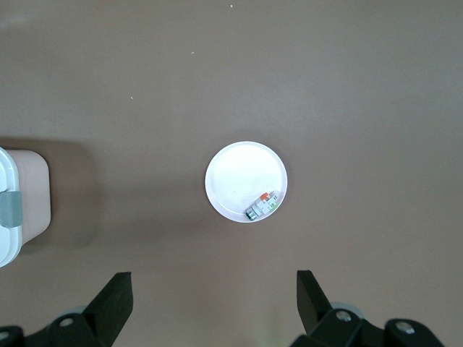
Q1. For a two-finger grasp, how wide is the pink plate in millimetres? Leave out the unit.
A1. 185

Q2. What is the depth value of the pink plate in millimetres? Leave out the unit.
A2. 638

